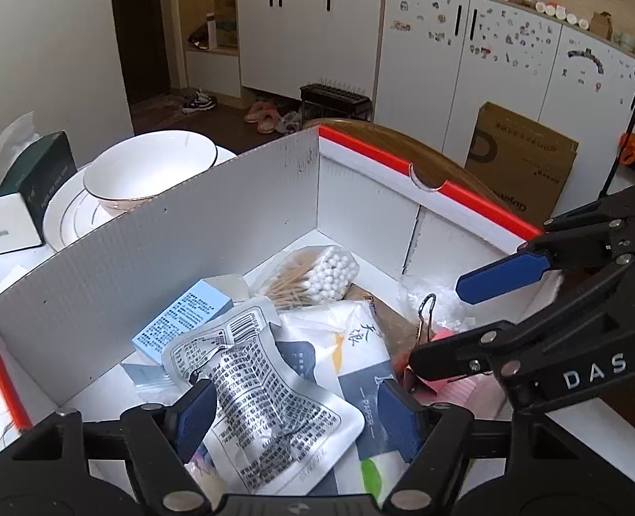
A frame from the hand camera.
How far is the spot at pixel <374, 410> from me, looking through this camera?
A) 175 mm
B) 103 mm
A
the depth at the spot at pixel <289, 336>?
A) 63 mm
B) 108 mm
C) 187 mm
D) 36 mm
C
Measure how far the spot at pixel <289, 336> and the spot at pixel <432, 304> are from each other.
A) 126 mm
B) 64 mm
A
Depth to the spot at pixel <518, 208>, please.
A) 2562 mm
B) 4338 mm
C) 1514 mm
C
